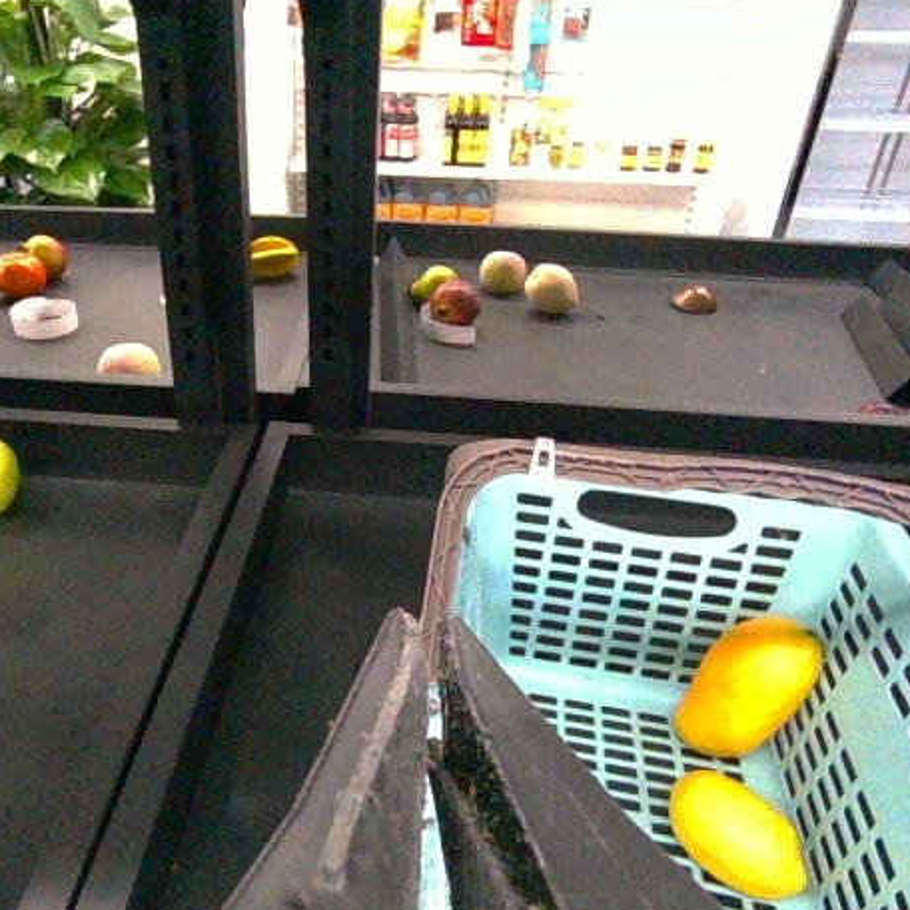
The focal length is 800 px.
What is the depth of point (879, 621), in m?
0.475
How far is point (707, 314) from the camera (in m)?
1.341
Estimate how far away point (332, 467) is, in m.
0.864
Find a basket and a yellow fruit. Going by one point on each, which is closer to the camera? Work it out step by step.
Basket: at (599, 613), depth ~ 59.8 cm
Yellow fruit: at (741, 839), depth ~ 47.3 cm
Depths: 47.3 < 59.8
Closer: yellow fruit
